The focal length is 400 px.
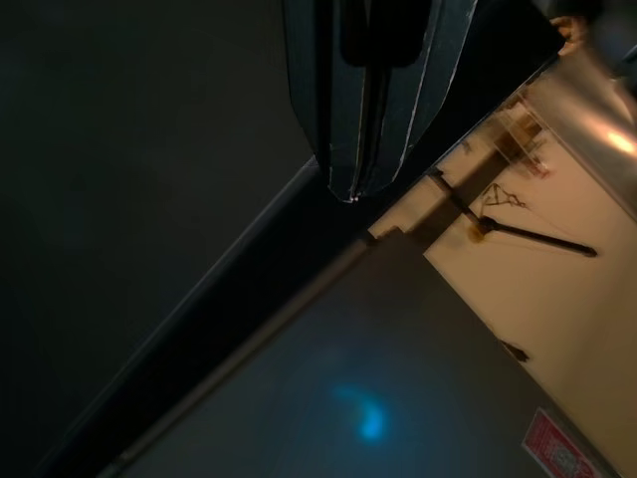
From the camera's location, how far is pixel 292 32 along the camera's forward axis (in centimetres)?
7.0

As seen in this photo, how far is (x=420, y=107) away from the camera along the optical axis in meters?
0.076

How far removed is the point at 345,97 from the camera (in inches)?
2.90

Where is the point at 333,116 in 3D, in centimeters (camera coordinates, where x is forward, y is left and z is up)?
(7.7, -0.3, 2.5)

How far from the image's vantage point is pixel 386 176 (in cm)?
9.0

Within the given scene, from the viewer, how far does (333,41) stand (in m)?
0.067

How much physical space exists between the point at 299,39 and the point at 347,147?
0.92 inches

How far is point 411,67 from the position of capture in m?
0.069

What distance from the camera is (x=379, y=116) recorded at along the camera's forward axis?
0.251 ft

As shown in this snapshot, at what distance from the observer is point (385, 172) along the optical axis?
8.9 centimetres

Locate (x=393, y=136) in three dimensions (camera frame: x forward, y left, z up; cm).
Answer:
(8.1, -1.6, 2.2)

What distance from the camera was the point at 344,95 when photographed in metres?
0.073

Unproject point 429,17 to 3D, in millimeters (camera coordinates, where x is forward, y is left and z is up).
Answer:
(65, -19, 38)
